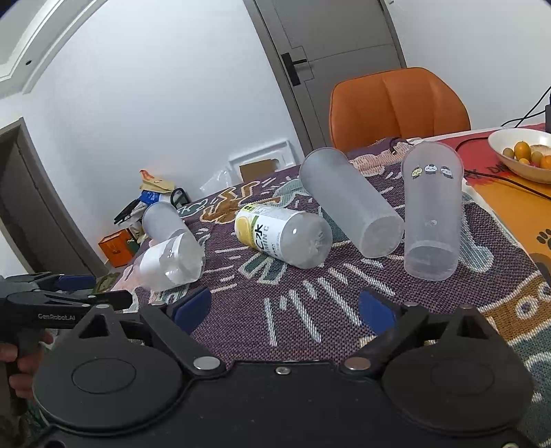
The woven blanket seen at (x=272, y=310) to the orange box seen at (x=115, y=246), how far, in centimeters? 247.6 centimeters
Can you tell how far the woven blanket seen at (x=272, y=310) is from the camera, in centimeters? 26.3 centimeters
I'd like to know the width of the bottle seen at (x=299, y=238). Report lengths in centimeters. 5.6 centimeters
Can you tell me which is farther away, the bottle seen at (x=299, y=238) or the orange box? The orange box
